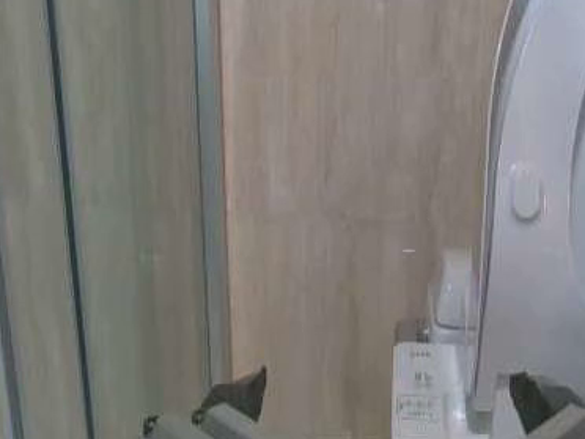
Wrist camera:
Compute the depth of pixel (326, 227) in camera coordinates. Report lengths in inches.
35.4 in
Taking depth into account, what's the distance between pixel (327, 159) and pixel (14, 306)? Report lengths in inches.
20.8 in
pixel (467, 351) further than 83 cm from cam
no
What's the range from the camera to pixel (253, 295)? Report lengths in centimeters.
93.5 cm
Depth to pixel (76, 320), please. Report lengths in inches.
19.6 in
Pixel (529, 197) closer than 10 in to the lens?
no
